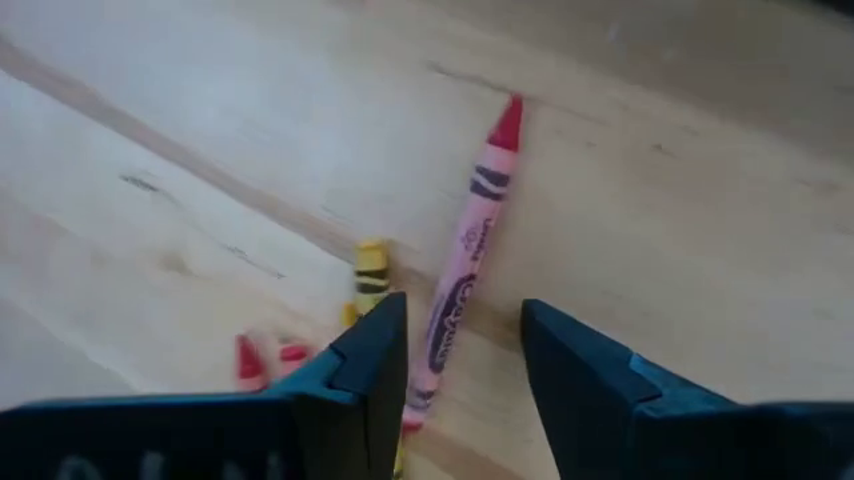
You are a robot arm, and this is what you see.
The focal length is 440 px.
To point the jaws dead-on at the yellow crayon at (371, 252), how much should they move horizontally and vertically in the gripper's frame, in cm? Answer: left by 2.8 cm, up by 1.0 cm
how much left or right till im lined up with the pink crayon at (494, 168)
Give it in cm. Answer: right by 0.4 cm
Measured only along the gripper's pointing direction, how far away from the fingertips is the yellow crayon at (371, 252), in cm? Answer: 1.6 cm
Tell me the distance from the camera to the pink crayon at (494, 168). Give it in cm. Answer: 10.6 cm
